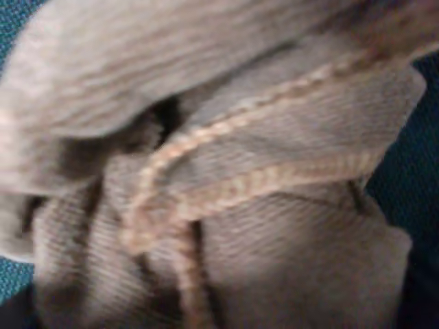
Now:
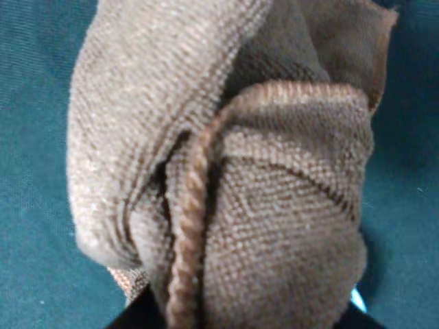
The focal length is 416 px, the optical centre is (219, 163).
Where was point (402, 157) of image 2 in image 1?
out of view
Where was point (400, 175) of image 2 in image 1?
out of view
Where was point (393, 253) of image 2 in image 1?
out of view
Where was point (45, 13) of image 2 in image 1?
out of view
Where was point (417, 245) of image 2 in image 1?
out of view
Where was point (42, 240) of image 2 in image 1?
out of view
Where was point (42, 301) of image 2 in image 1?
out of view
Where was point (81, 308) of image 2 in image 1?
out of view
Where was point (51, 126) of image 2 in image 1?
out of view
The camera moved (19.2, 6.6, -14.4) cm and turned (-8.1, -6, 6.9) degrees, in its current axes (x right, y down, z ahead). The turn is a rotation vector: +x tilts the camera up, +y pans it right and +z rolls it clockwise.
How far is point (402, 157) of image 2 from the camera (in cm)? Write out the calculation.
Same point in image 1: out of view, so can't triangulate
Estimated depth ~ 27.4 cm
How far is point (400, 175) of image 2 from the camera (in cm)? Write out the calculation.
Same point in image 1: out of view, so can't triangulate
Estimated depth ~ 27.9 cm
